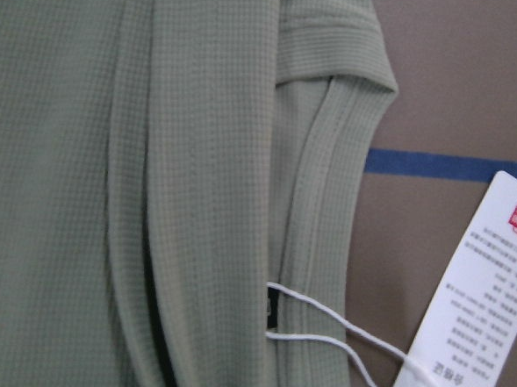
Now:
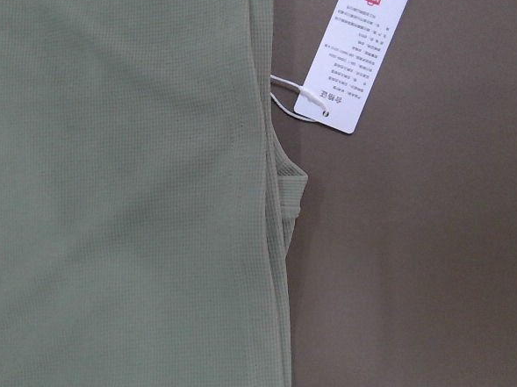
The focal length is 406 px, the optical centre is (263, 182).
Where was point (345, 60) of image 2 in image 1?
[473, 313]
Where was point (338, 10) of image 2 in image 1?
[471, 233]
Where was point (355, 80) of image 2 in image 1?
[483, 348]
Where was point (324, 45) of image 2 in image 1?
[445, 285]
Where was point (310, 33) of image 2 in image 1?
[427, 264]
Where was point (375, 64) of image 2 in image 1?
[512, 325]
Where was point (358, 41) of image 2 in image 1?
[494, 286]
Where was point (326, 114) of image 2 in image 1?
out of view
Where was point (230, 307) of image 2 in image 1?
out of view
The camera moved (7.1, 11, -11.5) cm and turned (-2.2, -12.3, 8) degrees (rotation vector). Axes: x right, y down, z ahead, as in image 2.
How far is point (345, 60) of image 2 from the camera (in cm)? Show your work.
In image 1: (473, 313)
Lens distortion: small
Corrected for the turn = (473, 313) rotated by (2.2, 12.3, -8) degrees = (615, 274)
Shift in x = 615 - 345 = 270 px
Pixels from centre = 615 - 263 = 352 px
Depth = (focal length × move right - pixels from centre × move ahead) / shift = (406 × 7.1 - 352 × (-11.5)) / 270 = (2882.6 - (-4048)) / 270 = 6930.6 / 270 = 25.7 cm
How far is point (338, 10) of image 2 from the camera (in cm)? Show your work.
In image 1: (471, 233)
Lens distortion: small
Corrected for the turn = (471, 233) rotated by (2.2, 12.3, -8) degrees = (601, 183)
Shift in x = 601 - 338 = 263 px
Pixels from centre = 601 - 263 = 338 px
Depth = (focal length × move right - pixels from centre × move ahead) / shift = (406 × 7.1 - 338 × (-11.5)) / 263 = (2882.6 - (-3887)) / 263 = 6769.6 / 263 = 25.7 cm
